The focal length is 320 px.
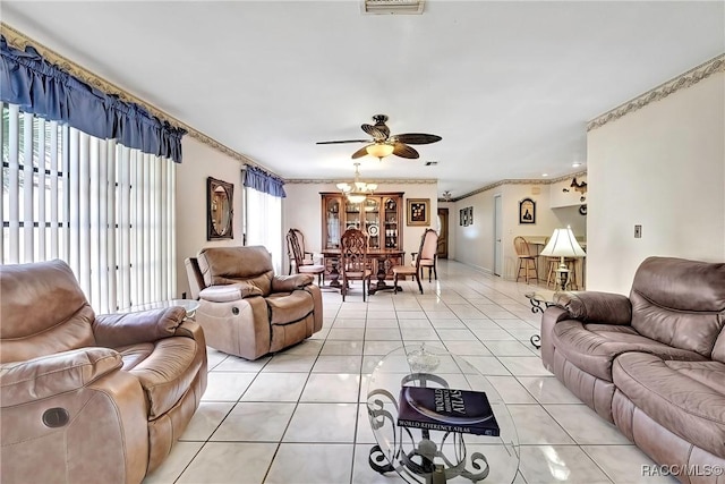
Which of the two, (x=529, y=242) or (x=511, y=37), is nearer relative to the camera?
(x=511, y=37)

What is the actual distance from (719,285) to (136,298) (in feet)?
14.7

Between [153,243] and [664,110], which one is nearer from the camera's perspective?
[664,110]

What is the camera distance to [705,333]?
1.87m

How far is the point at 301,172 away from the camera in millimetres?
6621

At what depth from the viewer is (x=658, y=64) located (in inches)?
91.6

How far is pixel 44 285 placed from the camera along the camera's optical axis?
64.8 inches

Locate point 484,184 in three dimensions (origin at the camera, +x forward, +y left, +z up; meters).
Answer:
(7.90, -3.03, 1.44)

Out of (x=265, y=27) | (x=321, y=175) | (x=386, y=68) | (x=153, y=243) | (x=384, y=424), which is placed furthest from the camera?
(x=321, y=175)

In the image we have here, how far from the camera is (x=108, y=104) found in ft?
8.28

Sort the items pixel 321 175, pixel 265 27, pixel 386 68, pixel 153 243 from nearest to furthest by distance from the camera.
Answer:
pixel 265 27
pixel 386 68
pixel 153 243
pixel 321 175

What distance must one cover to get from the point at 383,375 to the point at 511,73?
93.3 inches

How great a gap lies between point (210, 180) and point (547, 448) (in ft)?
14.7

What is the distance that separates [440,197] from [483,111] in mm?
7434

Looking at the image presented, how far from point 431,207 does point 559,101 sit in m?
4.40

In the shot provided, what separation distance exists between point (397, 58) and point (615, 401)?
97.9 inches

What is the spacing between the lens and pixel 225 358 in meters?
2.78

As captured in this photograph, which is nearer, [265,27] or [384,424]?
[384,424]

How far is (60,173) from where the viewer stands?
2289mm

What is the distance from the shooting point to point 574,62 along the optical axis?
2287mm

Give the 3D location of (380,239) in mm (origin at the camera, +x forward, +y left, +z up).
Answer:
(7215, -399, 51)

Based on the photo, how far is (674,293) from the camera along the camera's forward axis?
2107 mm

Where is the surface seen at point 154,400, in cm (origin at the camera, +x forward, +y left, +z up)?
(136, 89, -68)
